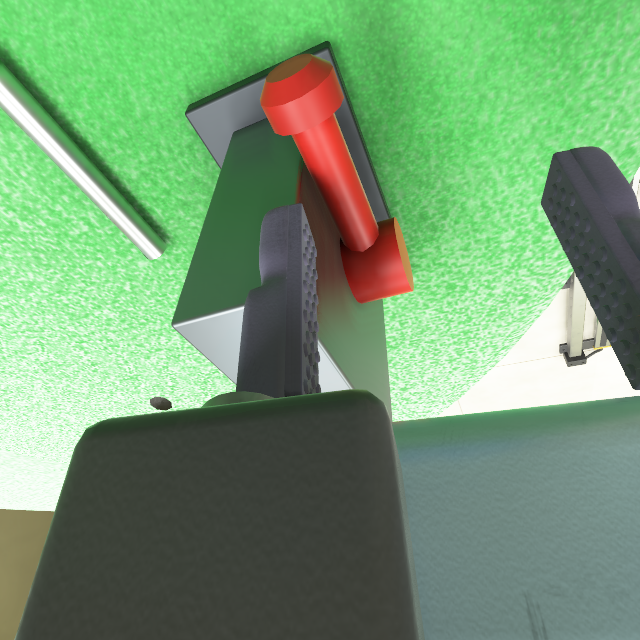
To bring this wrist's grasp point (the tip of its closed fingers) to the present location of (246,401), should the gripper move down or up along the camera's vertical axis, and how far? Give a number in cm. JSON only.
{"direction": "down", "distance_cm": 3.5}

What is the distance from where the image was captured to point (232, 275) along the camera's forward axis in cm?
16.2

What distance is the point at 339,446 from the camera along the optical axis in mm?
35

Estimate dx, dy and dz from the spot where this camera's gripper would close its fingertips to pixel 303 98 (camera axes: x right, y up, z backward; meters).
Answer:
(-0.004, 0.056, -0.041)

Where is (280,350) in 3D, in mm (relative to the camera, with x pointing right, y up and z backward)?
(-8, -6, -84)

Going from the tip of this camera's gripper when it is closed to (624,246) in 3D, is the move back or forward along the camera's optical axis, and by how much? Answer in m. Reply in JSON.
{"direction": "back", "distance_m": 0.035}

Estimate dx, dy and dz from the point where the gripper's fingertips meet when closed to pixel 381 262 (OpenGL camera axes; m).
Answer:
(0.034, 0.003, -0.101)

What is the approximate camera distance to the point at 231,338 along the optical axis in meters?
0.163

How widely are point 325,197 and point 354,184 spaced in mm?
15

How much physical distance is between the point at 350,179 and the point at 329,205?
1.6cm

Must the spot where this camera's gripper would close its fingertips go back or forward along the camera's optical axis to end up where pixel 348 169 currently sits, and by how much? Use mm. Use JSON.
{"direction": "forward", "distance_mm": 73}

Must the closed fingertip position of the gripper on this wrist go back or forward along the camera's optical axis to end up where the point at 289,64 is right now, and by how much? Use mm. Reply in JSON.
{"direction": "forward", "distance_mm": 49}

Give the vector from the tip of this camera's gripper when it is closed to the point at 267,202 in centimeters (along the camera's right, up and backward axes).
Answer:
(-2.0, 2.5, -6.8)

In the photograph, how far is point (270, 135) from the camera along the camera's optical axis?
0.739ft

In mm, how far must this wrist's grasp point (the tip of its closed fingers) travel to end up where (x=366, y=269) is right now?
107

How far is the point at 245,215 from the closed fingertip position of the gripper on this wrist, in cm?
7.8

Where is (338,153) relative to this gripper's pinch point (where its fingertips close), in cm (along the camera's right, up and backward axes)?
(1.0, 4.5, -6.6)

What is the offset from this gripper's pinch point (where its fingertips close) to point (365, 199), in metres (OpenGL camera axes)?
(0.024, 0.032, -0.088)

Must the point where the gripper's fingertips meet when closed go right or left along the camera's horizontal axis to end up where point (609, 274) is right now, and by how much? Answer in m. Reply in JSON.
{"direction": "right", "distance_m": 0.059}

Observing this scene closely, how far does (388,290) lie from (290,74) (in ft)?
0.370
